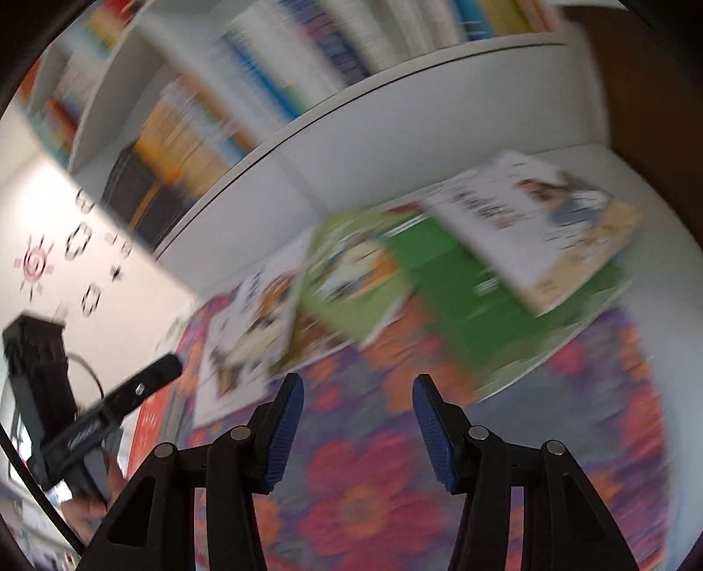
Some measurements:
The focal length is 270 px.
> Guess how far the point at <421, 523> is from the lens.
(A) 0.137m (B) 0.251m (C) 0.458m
(A) 0.137m
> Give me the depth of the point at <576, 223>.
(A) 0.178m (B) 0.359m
(A) 0.178m
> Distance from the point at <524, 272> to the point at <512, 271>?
0.011m
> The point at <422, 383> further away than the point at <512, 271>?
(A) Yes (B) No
(B) No
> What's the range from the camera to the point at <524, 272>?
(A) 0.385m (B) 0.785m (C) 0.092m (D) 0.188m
(D) 0.188m
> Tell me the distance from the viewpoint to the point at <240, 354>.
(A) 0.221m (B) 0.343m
(B) 0.343m
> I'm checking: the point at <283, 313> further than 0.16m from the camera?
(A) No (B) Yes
(B) Yes
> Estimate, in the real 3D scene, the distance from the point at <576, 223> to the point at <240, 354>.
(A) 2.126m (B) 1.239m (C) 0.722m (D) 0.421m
(D) 0.421m
